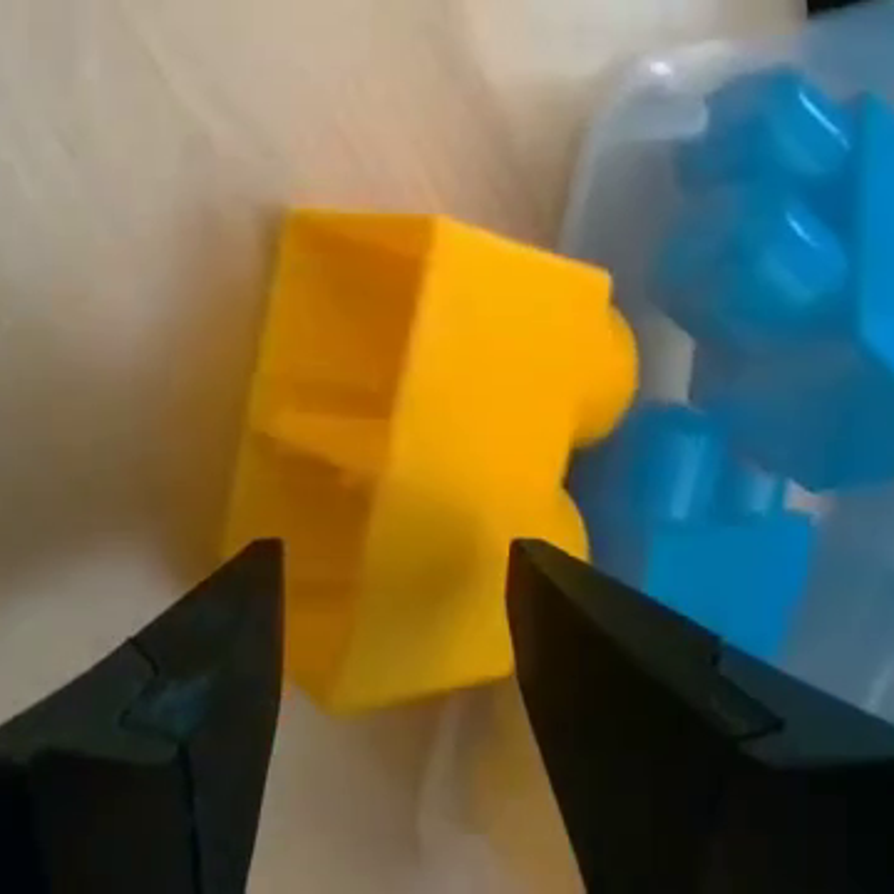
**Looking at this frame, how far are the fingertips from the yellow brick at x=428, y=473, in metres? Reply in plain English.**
The yellow brick at x=428, y=473 is located 0.016 m from the end effector's fingertips.

